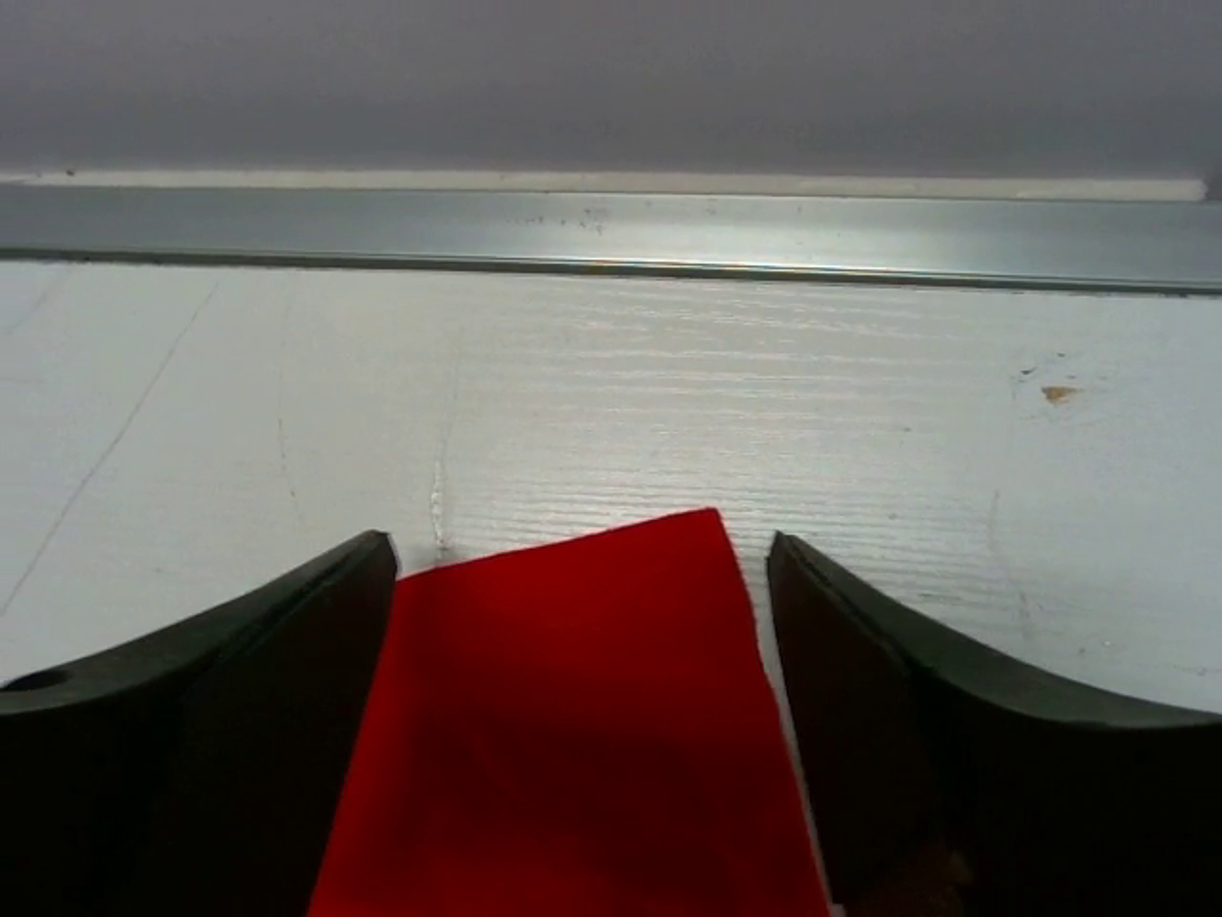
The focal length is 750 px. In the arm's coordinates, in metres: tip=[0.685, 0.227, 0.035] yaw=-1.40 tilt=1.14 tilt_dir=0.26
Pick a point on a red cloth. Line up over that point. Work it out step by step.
Red cloth: at (569, 753)
Where the gripper would land: (593, 560)
Offset right in the picture: about -0.004 m
Offset up in the picture: about -0.040 m
Picture right, in the arm's axes = (cos(yaw), sin(yaw)) = (cos(-1.40), sin(-1.40)) = (0.170, -0.985)
Picture up, in the arm's axes = (-sin(yaw), cos(yaw)) = (0.985, 0.170)
Move = offset right * picture right + offset up * picture up = -0.004 * (0.170, -0.985) + (-0.040) * (0.985, 0.170) = (-0.040, -0.003) m
Target = tip + move = (0.685, 0.227) + (-0.040, -0.003) = (0.645, 0.224) m
Length of the move = sqrt((-0.040)^2 + (-0.003)^2) = 0.040 m
Lined up before the move (within 0.02 m)? 0.040 >= 0.02, so no
